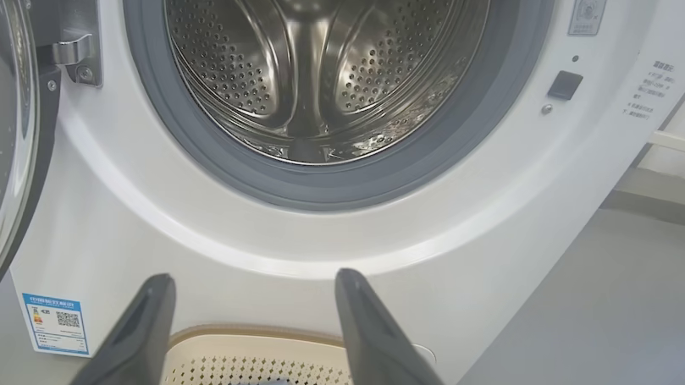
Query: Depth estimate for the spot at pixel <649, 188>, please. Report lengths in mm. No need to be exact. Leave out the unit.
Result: 1485
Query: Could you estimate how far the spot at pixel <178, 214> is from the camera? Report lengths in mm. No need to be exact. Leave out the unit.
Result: 393
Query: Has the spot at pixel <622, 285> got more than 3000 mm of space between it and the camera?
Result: no
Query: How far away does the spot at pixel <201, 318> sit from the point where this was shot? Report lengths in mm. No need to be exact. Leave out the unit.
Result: 455
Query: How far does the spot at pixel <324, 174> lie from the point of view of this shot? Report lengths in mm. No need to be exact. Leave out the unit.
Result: 420
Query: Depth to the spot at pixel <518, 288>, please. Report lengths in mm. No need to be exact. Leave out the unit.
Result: 492
